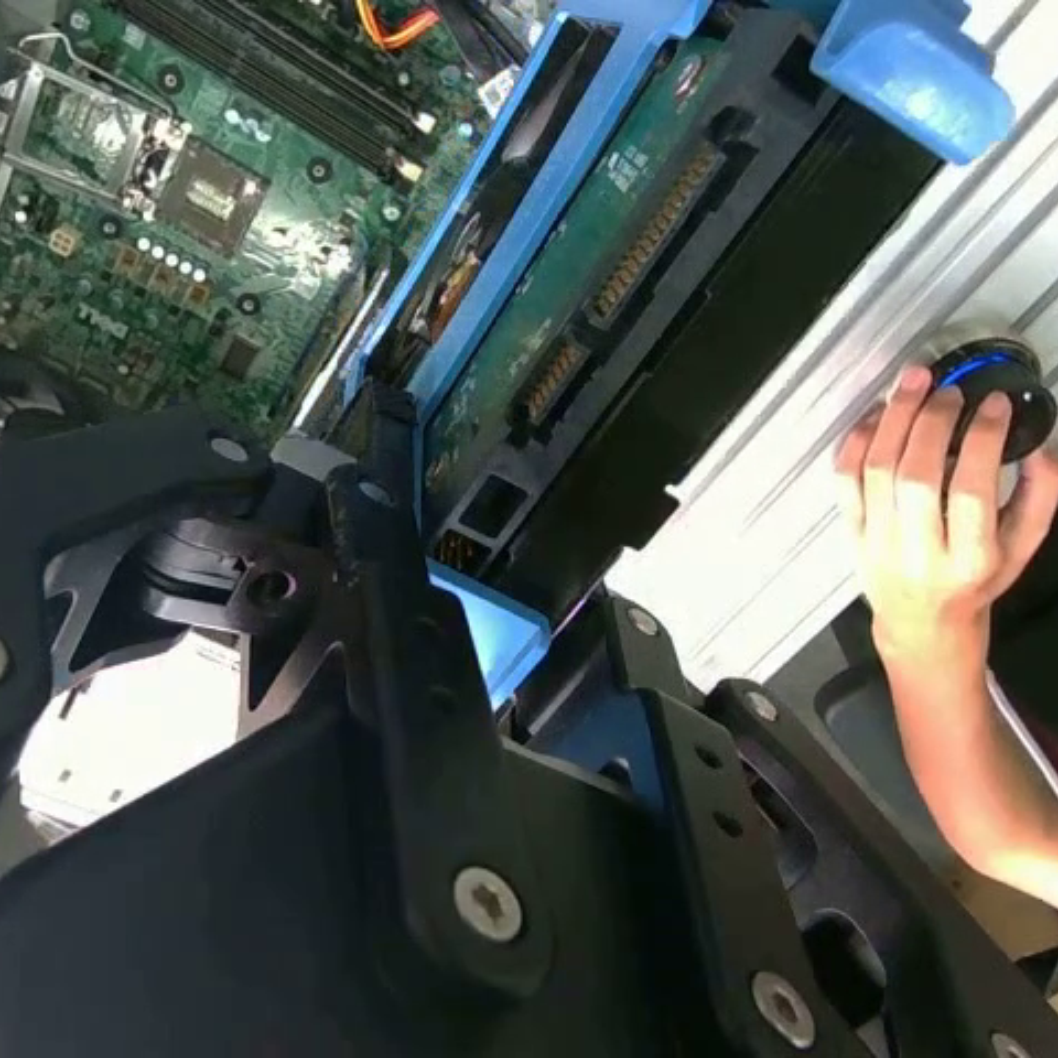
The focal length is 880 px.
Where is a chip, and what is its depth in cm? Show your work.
Position in the image: (214, 197)
Edge pixels: (172, 174), (252, 221)
Size in pixels = √((252 − 172)² + (221 − 174)²) = 93 px
Physical size ≈ 4.1 cm
Distance = focal length × physical size / size in pixels = 880 × 4.1 / 93 = 38.8 cm
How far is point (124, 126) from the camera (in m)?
0.393
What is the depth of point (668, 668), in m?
0.119
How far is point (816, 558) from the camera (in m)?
0.539
